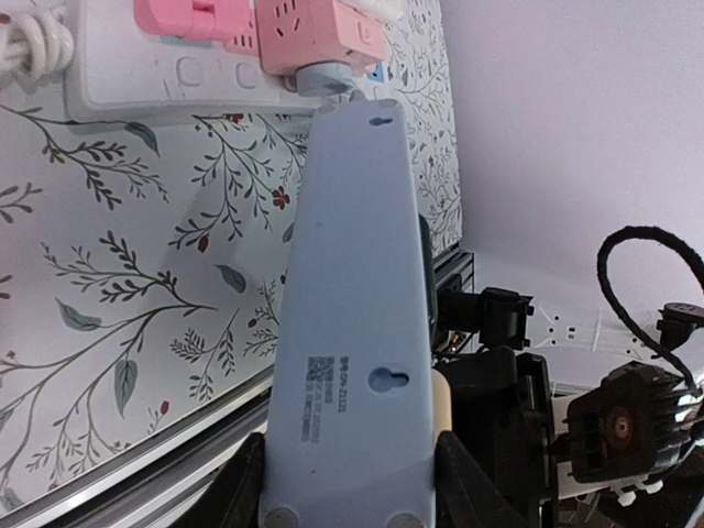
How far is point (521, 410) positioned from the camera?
0.148 meters

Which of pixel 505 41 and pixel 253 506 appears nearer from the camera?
pixel 253 506

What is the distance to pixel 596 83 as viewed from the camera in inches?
21.05

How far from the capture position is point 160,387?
0.635ft

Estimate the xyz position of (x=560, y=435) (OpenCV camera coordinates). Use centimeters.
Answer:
(10.1, 8.4, 14.6)

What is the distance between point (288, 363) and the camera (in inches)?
3.81

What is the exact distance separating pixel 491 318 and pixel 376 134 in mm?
428

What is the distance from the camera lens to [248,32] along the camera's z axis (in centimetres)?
19.5

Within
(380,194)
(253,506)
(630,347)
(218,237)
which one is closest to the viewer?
(253,506)

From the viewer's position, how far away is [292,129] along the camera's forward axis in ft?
0.928

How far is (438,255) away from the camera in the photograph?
59.5cm

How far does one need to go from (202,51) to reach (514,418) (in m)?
0.243

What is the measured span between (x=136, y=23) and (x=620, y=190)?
0.742 metres

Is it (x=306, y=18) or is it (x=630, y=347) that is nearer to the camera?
(x=306, y=18)

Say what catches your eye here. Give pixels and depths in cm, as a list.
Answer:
- white power strip [165, 85]: 15.8 cm
- light blue power strip [352, 276]: 11.0 cm

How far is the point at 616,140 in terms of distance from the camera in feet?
1.785

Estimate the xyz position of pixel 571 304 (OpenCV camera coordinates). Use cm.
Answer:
(44.9, 9.2, 66.3)

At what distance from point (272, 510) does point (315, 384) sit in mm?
34
